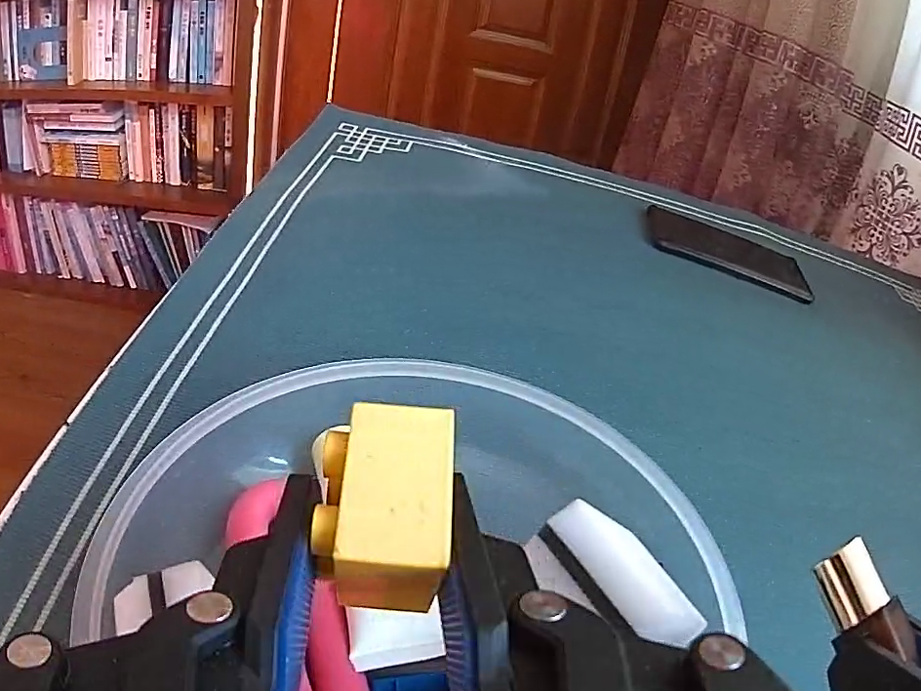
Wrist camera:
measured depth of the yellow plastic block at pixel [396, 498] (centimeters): 9.8
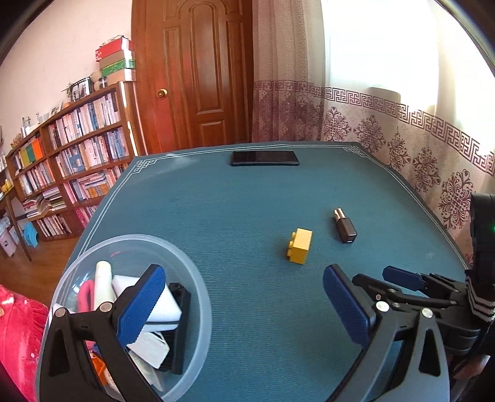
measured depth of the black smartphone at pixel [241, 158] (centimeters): 45.4
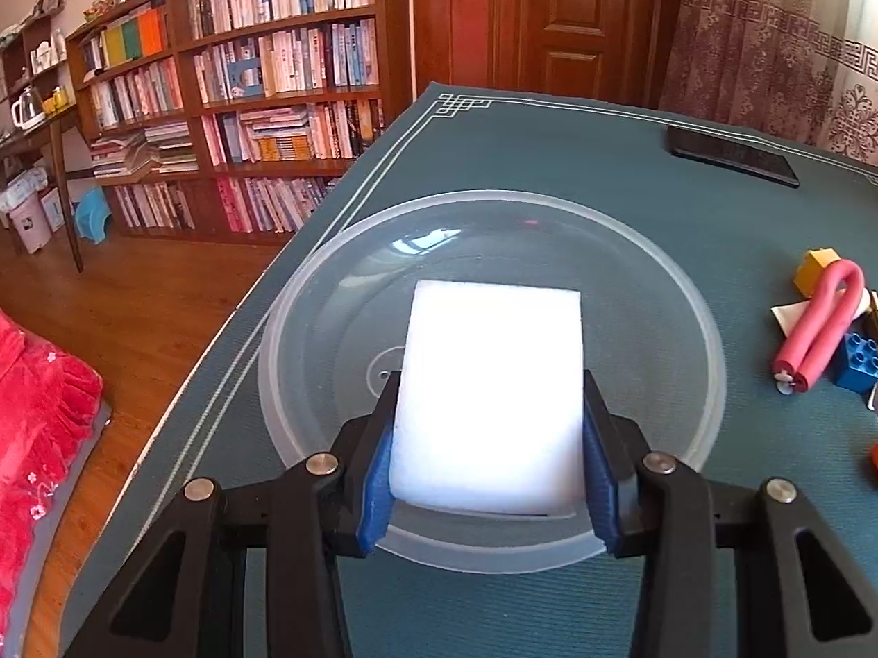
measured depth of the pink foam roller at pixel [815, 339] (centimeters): 20.4
